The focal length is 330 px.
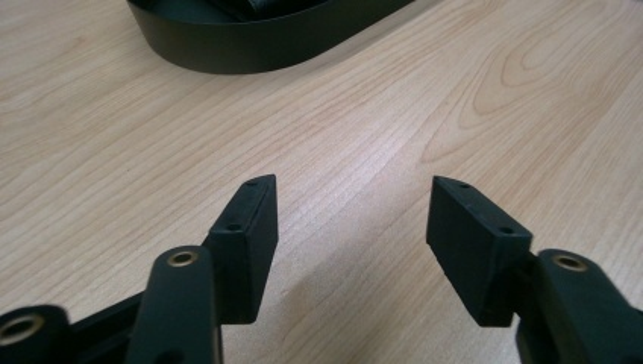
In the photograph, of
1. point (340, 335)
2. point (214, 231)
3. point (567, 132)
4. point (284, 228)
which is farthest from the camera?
point (567, 132)

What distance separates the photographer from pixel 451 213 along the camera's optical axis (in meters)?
0.086

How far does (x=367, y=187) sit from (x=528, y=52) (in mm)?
143

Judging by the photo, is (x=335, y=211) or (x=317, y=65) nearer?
(x=335, y=211)

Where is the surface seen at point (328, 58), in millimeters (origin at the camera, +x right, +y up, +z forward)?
(4, 75, 199)

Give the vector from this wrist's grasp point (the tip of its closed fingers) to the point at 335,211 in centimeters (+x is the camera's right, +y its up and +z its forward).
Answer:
(-0.4, -0.5, 2.5)

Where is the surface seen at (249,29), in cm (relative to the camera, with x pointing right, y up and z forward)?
(-3.8, 7.9, 17.0)

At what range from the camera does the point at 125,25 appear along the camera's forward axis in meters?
0.225

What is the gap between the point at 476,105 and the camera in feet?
0.569

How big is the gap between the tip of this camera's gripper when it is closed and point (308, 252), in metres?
0.029

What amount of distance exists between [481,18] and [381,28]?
6.9cm

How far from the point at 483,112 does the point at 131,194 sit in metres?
0.175

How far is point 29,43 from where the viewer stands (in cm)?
21.4

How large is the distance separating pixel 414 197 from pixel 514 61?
11.9 cm

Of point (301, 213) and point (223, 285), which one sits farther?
point (301, 213)

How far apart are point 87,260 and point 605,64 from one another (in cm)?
28.2

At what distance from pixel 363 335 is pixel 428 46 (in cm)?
17.3

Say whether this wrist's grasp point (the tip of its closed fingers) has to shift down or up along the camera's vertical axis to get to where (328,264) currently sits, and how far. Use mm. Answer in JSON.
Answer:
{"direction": "down", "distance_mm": 24}

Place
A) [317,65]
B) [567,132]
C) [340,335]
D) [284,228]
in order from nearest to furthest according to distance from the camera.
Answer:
[340,335], [284,228], [567,132], [317,65]

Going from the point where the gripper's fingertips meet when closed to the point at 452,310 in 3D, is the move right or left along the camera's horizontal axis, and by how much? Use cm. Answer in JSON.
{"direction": "right", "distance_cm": 3.6}

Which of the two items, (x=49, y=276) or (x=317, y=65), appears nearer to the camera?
(x=49, y=276)

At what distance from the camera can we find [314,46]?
0.193 meters

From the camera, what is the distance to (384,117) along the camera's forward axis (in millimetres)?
170

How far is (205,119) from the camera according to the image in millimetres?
171

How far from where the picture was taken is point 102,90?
0.186 m

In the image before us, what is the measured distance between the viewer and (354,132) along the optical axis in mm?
164

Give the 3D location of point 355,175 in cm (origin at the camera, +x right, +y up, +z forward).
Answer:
(1.5, 0.3, 15.0)
